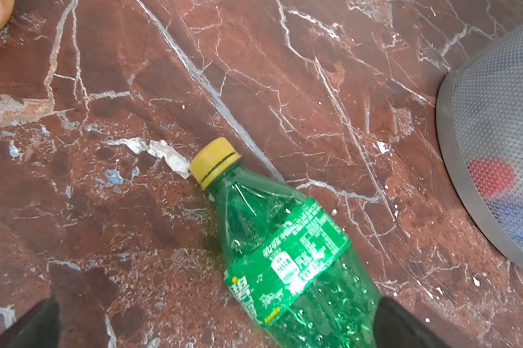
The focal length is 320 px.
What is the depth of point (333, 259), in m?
0.173
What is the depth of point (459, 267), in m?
0.255
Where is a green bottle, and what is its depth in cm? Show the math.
Pixel: (300, 283)
Edge pixels: (255, 322), (349, 240)
Size in the image = √((349 - 255)² + (322 - 240)²) = 125 px
Real size ≈ 6.6 cm
Distance from the camera = focal length · real size / size in the image = 320 · 6.6 / 125 = 16.9 cm
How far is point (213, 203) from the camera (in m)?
0.207
